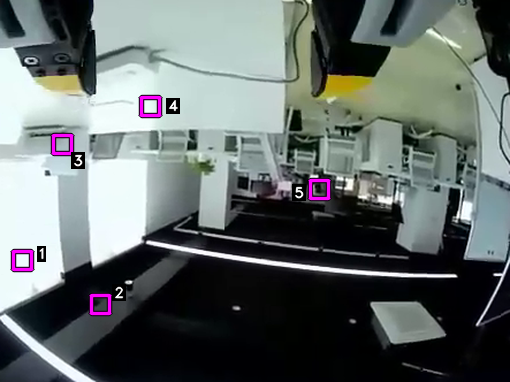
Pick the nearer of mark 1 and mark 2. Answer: mark 1
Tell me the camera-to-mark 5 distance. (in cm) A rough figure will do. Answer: 611
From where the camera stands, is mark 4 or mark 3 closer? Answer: mark 4
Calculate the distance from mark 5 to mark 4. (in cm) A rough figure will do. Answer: 578
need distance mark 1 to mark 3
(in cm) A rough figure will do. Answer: 228
